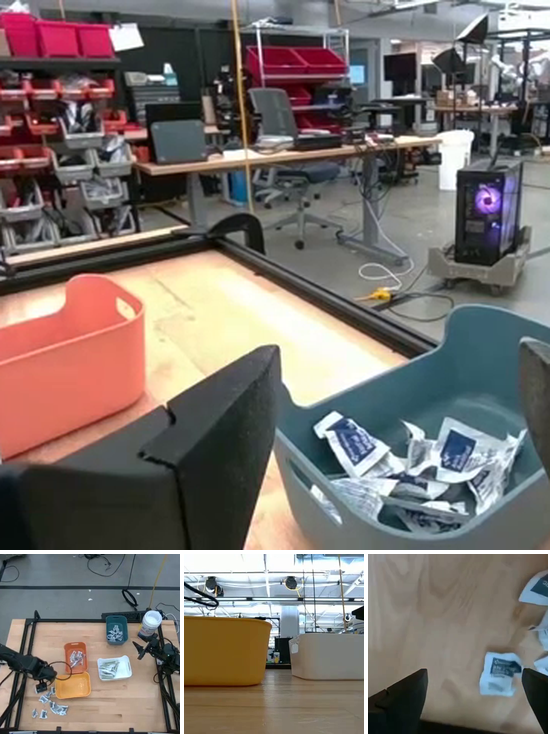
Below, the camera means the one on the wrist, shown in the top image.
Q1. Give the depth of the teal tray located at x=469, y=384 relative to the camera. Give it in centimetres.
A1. roughly 36.6 cm

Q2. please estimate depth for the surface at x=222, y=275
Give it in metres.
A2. roughly 0.707 m

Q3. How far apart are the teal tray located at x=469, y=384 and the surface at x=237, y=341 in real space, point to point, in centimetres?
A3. roughly 24.2 cm

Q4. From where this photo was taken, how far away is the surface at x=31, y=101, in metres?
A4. roughly 2.258 m

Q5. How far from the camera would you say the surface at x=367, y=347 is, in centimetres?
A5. roughly 47.6 cm

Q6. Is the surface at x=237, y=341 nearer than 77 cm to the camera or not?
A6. yes

